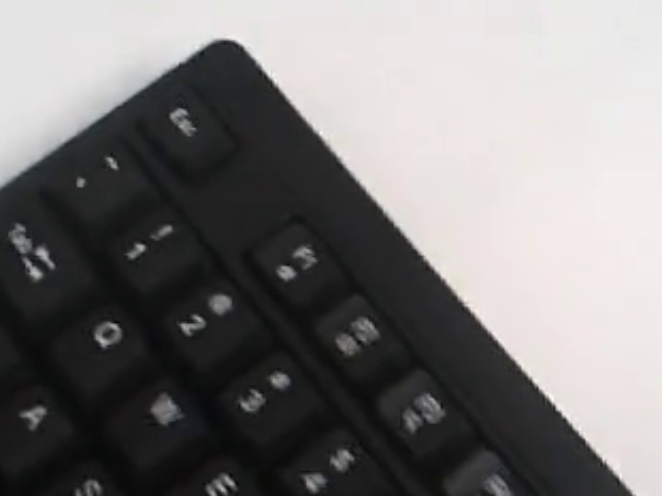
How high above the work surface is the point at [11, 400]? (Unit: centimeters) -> about 1.9 centimetres
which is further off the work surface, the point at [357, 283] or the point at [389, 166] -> the point at [357, 283]
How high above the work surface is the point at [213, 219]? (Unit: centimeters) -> about 2.0 centimetres
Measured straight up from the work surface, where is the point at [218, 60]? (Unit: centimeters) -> about 2.1 centimetres
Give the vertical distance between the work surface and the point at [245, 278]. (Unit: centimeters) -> about 2.0 centimetres
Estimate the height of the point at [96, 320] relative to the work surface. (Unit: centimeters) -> about 2.1 centimetres
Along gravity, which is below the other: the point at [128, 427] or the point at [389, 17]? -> the point at [389, 17]
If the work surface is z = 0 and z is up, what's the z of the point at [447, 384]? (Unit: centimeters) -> about 2.1 centimetres
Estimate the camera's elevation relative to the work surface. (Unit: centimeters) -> about 20.1 centimetres
